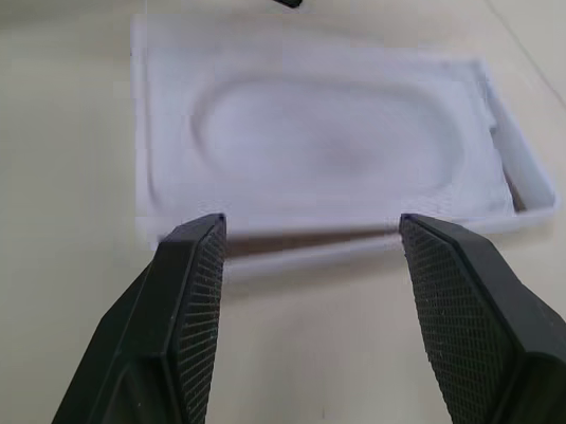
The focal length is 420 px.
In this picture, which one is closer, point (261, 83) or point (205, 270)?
point (205, 270)

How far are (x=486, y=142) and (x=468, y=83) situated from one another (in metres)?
0.038

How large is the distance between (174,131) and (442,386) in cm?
12.2

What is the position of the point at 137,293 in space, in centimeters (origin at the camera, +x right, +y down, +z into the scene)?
(-2.3, 1.3, 6.6)

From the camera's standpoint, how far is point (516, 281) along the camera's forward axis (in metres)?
0.067

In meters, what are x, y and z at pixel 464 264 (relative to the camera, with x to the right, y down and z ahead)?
(0.031, 0.009, 0.071)

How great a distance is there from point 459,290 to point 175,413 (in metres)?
0.050

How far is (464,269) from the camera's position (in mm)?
70

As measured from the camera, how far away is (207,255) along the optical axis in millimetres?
79

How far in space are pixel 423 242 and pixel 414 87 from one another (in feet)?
0.471

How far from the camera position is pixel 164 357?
0.058 metres

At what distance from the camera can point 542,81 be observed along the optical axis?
259 mm

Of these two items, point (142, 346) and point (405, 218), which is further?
point (405, 218)

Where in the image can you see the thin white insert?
(318,148)

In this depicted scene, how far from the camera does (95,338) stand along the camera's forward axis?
0.061 meters

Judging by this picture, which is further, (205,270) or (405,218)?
(405,218)

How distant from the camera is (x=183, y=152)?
154 millimetres

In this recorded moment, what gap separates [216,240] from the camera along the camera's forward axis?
87 mm
